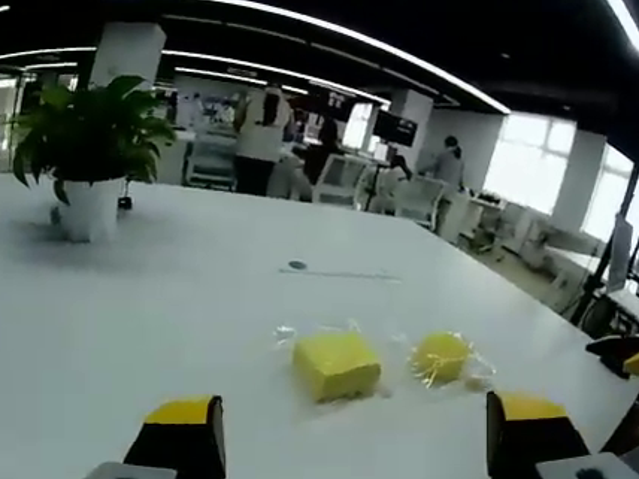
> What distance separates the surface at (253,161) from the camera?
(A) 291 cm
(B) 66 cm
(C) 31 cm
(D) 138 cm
A
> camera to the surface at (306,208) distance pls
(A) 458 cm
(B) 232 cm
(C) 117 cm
C
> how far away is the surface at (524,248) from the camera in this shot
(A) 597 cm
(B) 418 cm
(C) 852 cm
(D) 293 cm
B
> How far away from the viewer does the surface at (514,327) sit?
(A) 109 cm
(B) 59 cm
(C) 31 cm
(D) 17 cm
B
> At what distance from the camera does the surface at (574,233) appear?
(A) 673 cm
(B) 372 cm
B
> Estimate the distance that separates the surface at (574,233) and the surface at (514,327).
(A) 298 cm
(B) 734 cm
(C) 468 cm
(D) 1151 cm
C
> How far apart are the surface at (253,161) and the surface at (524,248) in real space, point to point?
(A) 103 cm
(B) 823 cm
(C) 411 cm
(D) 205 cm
C
